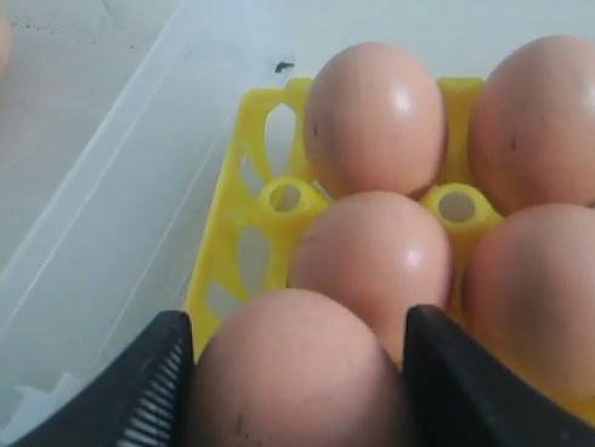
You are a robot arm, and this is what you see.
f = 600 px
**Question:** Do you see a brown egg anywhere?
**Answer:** Yes.

